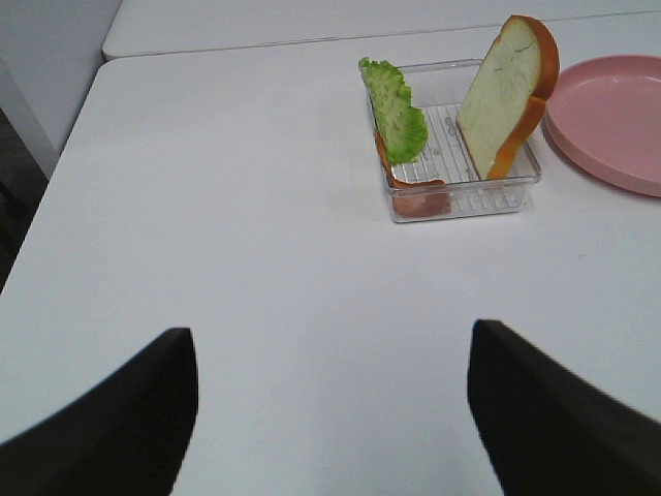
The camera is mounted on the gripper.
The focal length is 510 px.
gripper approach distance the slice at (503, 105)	36.9 centimeters
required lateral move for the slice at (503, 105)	Right
